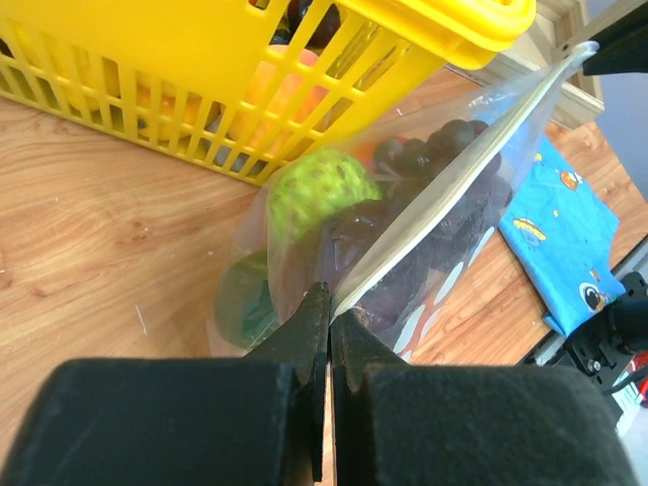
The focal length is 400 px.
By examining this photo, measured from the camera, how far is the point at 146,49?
20.3cm

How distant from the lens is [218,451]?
30 millimetres

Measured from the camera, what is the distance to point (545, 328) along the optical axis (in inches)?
17.60

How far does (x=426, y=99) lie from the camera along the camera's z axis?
1.588 ft

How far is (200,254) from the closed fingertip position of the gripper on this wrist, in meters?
0.195

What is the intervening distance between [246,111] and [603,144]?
24.88 inches

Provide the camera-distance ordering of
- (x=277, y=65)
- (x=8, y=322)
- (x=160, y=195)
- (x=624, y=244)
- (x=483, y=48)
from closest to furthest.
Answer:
1. (x=483, y=48)
2. (x=277, y=65)
3. (x=8, y=322)
4. (x=160, y=195)
5. (x=624, y=244)

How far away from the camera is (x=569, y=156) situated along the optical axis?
1.891 ft

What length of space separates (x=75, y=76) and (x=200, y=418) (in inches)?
10.91

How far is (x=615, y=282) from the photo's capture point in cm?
50.2

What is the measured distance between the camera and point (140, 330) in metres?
0.281

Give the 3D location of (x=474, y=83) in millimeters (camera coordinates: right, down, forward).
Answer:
(196, -222, 534)

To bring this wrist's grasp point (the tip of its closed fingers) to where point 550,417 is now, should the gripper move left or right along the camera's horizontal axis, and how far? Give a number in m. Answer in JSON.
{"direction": "right", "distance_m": 0.019}

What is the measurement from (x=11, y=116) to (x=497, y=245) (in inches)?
18.49

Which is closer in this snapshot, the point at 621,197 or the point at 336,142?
the point at 336,142

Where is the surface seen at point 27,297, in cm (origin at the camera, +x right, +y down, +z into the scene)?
(-20.1, 3.4, 26.0)

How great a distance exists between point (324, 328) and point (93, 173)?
0.915ft

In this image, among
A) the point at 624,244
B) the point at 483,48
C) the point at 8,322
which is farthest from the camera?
the point at 624,244

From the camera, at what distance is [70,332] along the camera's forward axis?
0.263 meters

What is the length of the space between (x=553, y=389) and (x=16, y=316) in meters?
0.316

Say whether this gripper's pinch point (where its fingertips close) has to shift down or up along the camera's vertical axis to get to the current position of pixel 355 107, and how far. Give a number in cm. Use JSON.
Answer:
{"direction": "up", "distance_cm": 9.5}

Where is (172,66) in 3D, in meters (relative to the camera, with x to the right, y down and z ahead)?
(-0.086, -0.098, 0.213)

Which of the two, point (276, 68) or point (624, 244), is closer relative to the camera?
point (276, 68)

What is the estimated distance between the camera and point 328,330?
0.102 metres

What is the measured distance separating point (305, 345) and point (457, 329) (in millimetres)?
341

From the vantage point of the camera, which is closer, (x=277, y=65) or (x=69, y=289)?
(x=277, y=65)

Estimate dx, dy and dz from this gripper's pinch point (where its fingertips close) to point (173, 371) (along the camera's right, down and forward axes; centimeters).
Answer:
(-1.3, -0.8, -11.6)
